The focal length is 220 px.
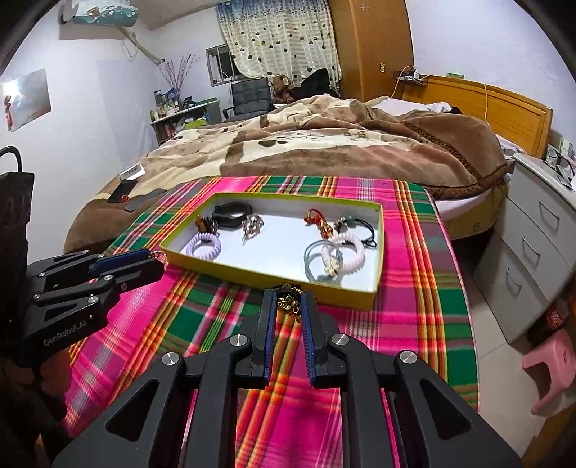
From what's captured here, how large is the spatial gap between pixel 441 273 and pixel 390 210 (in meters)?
0.14

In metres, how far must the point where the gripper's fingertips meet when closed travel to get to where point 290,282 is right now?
0.08

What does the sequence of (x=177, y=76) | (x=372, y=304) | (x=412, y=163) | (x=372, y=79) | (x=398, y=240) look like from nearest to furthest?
(x=372, y=304) < (x=398, y=240) < (x=412, y=163) < (x=372, y=79) < (x=177, y=76)

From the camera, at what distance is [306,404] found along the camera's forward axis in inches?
5.67

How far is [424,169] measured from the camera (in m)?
0.55

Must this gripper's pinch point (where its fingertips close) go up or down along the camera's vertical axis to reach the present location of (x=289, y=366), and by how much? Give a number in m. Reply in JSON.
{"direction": "down", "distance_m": 0.073}

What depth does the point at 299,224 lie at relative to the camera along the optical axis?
1.069 feet

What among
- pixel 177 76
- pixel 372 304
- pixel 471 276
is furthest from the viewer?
pixel 177 76

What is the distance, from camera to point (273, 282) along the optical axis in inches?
8.73

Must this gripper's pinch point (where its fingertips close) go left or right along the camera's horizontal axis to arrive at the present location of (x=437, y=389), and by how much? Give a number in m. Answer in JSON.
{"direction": "right", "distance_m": 0.048}

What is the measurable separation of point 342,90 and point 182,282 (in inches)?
105.25

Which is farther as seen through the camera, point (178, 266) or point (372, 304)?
point (178, 266)

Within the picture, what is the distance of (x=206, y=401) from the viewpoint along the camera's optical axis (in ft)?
0.16

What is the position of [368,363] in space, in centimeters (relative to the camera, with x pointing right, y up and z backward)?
(2.9, -4.3, -6.5)

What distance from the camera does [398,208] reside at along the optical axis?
12.87 inches

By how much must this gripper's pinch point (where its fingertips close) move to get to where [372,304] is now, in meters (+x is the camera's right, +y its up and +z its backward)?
(0.081, -0.024, -0.065)

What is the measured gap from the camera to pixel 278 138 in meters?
0.91

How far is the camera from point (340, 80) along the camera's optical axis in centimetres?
201.6

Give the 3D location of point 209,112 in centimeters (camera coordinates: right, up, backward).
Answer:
(-85.8, 144.1, -207.0)

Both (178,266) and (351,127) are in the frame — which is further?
(351,127)

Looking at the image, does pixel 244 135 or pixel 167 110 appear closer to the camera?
pixel 244 135

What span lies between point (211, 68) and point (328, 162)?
2.52 m

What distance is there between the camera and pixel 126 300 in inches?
9.77

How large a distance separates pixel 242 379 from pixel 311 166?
0.65 metres

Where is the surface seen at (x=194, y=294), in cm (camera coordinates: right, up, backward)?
(-11.2, -6.5, -24.8)

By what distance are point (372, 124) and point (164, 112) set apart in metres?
2.32

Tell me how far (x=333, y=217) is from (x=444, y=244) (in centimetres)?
17.0
